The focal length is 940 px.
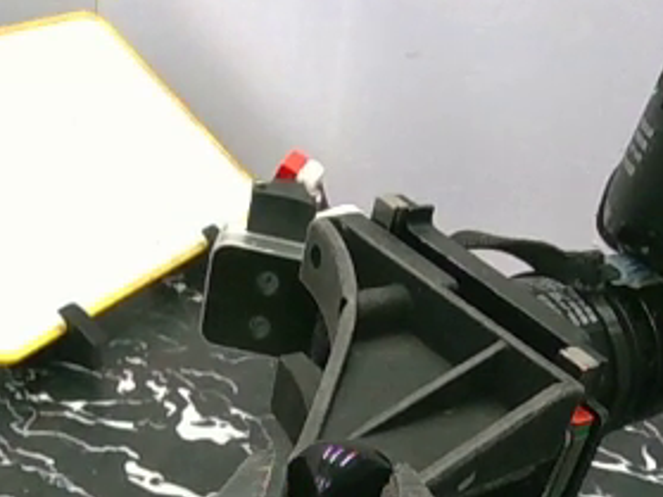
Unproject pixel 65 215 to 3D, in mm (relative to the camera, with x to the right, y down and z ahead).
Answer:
(-169, -20, 603)

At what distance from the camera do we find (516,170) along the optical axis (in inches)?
26.91

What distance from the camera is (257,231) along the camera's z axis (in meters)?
0.328

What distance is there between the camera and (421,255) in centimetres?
27.5

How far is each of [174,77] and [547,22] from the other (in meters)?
0.318

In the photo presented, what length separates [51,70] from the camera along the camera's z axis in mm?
681

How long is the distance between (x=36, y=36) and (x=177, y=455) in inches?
13.99

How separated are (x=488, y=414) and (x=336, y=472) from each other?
93 millimetres

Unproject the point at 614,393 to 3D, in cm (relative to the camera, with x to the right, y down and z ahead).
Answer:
(8.5, 4.4, 27.7)

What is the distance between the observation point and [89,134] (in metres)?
0.665

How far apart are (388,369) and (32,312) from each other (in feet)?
1.152

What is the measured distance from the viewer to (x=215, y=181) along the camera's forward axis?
718mm

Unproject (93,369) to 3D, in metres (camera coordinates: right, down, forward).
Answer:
(-0.143, 0.073, 0.558)

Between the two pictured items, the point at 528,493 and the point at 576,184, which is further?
the point at 576,184

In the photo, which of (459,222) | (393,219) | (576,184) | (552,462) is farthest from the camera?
(459,222)

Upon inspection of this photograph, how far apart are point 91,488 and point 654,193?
1.029 feet

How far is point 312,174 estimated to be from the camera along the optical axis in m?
0.342

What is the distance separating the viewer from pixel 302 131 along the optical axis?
2.489 feet

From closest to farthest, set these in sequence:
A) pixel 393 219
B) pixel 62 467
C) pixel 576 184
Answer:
pixel 393 219
pixel 62 467
pixel 576 184

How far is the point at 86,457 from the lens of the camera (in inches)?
18.99

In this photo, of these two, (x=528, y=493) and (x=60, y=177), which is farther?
(x=60, y=177)

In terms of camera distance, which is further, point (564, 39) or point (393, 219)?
point (564, 39)
